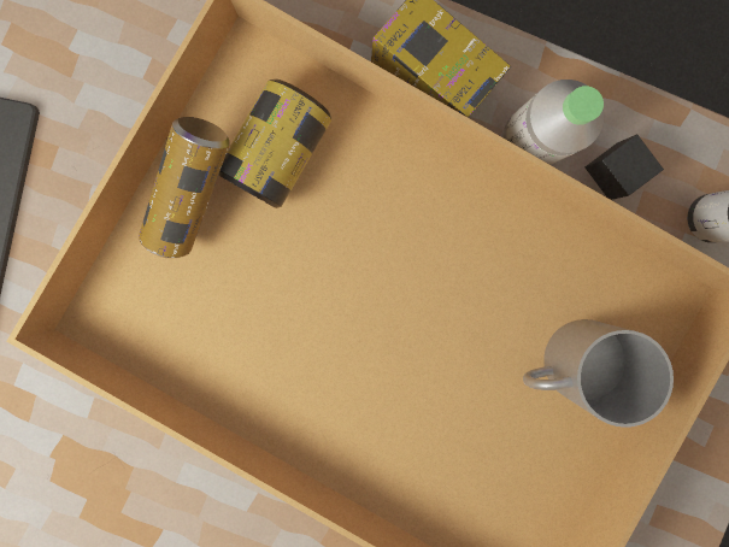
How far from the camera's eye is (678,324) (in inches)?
24.50

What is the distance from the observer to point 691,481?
63.0 centimetres

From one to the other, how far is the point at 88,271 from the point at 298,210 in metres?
0.233

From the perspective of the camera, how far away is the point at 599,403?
1.980 ft

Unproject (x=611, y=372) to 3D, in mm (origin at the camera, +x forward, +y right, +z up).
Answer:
(618, 263, -105)

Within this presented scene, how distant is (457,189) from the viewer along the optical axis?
61.3cm

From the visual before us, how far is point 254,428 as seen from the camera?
615mm

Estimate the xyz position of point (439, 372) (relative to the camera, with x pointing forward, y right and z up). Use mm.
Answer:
(618, 80, -106)

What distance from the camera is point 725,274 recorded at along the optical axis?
551 millimetres

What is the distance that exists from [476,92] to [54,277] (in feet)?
1.445

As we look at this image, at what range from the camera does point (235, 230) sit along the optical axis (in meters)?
0.609

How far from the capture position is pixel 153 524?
619mm

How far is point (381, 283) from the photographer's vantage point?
61.4 cm

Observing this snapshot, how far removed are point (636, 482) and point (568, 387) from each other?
13.0 cm

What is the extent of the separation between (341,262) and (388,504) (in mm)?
262

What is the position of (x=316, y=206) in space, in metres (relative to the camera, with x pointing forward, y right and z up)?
(0.610, -0.052, 0.072)
